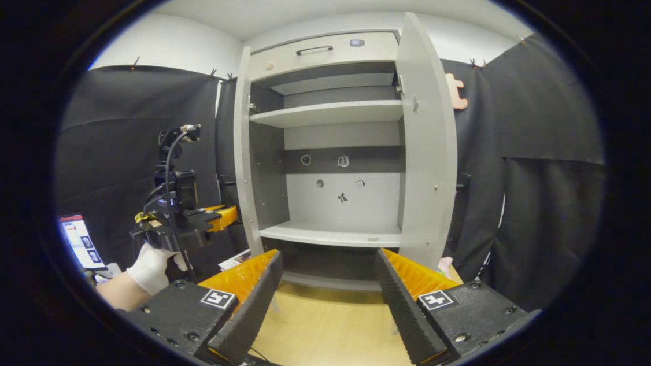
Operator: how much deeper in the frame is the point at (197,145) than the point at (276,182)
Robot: 12.2 centimetres
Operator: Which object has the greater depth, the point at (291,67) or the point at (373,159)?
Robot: the point at (373,159)
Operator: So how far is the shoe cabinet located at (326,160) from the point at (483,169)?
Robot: 92.3 centimetres
